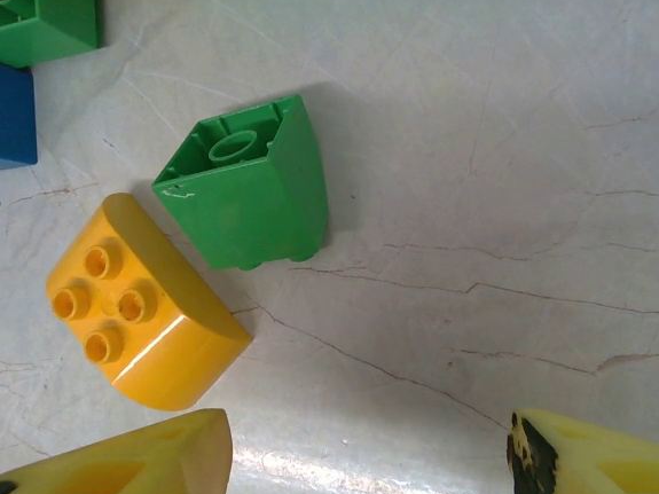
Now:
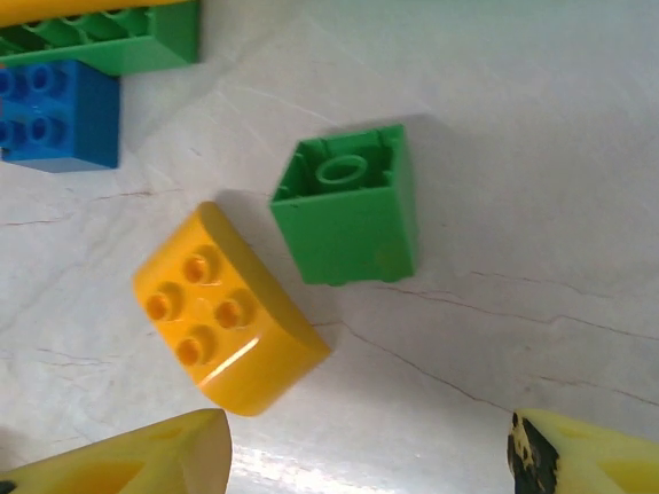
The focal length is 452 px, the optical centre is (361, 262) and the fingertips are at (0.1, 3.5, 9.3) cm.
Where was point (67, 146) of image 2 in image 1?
out of view
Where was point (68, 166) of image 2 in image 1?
out of view
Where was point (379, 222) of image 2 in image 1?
[265, 196]
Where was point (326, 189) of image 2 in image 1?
[211, 166]
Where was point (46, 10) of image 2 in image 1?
out of view
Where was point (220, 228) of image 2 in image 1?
[128, 219]
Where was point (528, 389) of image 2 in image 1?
[451, 364]
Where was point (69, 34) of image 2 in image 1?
out of view
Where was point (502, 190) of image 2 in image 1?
[410, 156]
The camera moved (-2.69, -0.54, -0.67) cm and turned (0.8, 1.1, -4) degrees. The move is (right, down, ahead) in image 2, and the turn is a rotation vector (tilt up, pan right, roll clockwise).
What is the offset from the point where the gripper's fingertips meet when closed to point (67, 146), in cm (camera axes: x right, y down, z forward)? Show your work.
Match in image 1: out of view, so can't triangulate
Depth by eye ≈ 14.3 cm
Right of the camera = (x - centre x) × depth / focal length = (67 - 361) × 14.3 / 452 = -9.3 cm
Down from the camera = (y - centre y) × depth / focal length = (146 - 262) × 14.3 / 452 = -3.7 cm
Offset = (right, down, depth) - fingertips = (-9.3, -3.7, 14.3) - (0.1, 3.5, 9.3) = (-9.4, -7.2, 5.0) cm
If I closed now, would that point be between the fingertips? no
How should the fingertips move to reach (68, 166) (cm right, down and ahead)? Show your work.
Match in image 1: out of view, so can't triangulate
Depth by eye ≈ 15.7 cm
Right of the camera = (x - centre x) × depth / focal length = (68 - 361) × 15.7 / 452 = -10.2 cm
Down from the camera = (y - centre y) × depth / focal length = (166 - 262) × 15.7 / 452 = -3.3 cm
Offset = (right, down, depth) - fingertips = (-10.2, -3.3, 15.7) - (0.1, 3.5, 9.3) = (-10.3, -6.8, 6.4) cm
If I closed now, would that point be between the fingertips? no
